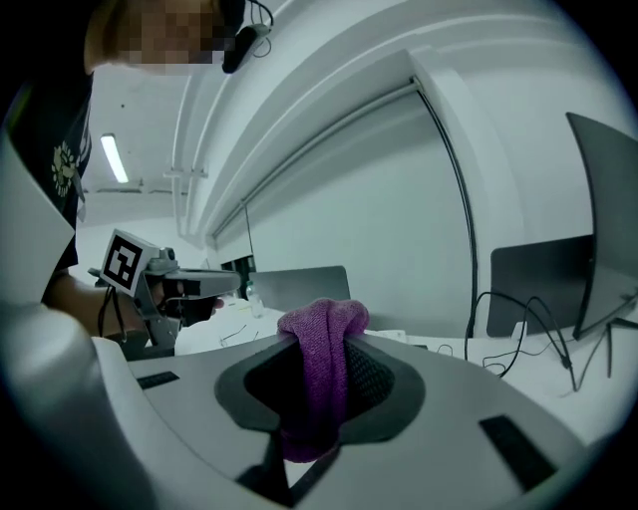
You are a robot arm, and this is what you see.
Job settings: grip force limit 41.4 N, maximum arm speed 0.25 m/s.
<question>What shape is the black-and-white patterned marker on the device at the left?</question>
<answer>The marker is square.</answer>
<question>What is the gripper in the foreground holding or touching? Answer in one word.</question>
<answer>Cloth</answer>
<question>Looking at this photo, would you say the cloth near (x=322, y=368) is nearer to the camera than point (x=368, y=147)? True or false?</question>
<answer>True</answer>
<question>Looking at this photo, what's the depth of point (x=217, y=166)? Use centimeters.</question>
<answer>In this image, the depth of point (x=217, y=166) is roughly 121.0 cm.</answer>
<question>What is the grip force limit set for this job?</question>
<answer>The grip force limit is 41.4 N.</answer>
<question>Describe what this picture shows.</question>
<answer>A fisheye view of a white room shows a purple cloth in a dark gripper, with a person holding a device at the left and dark monitors on a white desk behind.</answer>
